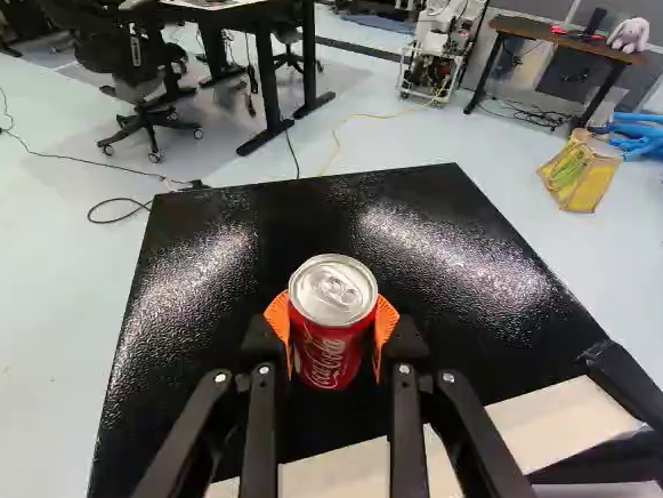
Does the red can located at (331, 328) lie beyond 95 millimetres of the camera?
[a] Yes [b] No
a
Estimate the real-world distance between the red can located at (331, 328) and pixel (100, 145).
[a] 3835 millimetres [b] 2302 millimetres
b
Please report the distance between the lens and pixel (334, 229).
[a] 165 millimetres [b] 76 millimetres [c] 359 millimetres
c
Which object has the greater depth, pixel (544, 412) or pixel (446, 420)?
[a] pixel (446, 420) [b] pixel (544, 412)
b
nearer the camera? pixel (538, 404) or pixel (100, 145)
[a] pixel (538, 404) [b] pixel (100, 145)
a
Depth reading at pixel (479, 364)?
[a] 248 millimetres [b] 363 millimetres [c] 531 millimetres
a
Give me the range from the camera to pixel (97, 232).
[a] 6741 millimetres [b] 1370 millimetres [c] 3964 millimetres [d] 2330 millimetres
b
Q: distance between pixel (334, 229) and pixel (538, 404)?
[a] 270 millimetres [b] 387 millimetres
a
